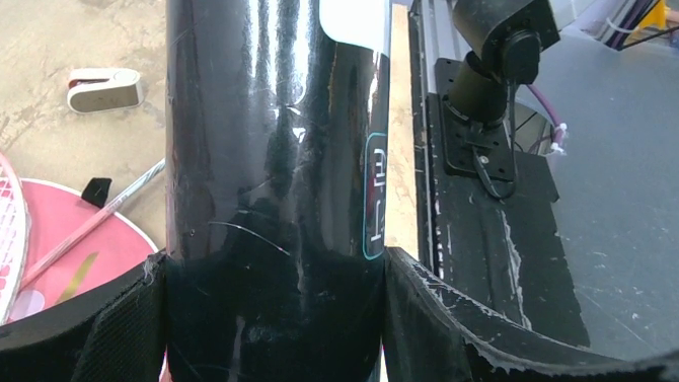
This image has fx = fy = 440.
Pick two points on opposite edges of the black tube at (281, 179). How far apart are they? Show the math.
True size ≈ 5.7 cm
Opposite edges: (168, 179), (382, 180)
Apparent size = sqrt((382 - 168)^2 + (180 - 179)^2) = 214 px
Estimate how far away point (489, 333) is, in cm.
8.3
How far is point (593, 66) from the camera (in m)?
0.603
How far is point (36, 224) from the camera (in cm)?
30.2
